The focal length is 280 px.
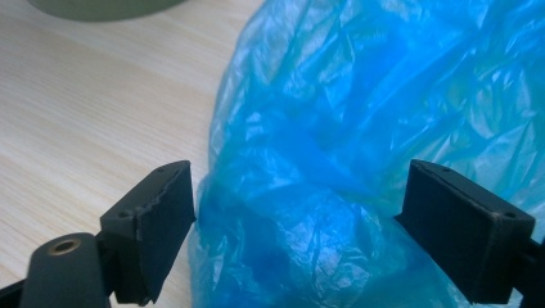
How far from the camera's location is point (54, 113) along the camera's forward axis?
161 mm

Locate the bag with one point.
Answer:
[359,116]

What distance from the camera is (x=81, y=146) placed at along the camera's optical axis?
0.150 meters

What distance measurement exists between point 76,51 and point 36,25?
46 millimetres

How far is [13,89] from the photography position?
0.170 meters

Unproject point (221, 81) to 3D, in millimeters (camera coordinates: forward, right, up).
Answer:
(170, -31, 44)

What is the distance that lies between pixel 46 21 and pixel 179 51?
0.107 metres

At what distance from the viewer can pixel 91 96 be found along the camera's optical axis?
16.7cm

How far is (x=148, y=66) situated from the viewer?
0.589ft

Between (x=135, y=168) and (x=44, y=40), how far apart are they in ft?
0.430

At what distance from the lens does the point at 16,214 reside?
0.434 ft

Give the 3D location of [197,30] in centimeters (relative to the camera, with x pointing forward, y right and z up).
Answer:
(19.6, -5.3, 8.7)

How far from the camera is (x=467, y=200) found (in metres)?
0.067

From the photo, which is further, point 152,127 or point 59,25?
point 59,25

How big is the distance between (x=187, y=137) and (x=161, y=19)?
107 mm

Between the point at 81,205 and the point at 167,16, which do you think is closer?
the point at 81,205

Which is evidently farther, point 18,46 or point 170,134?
point 18,46

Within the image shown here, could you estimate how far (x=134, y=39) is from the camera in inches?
7.55
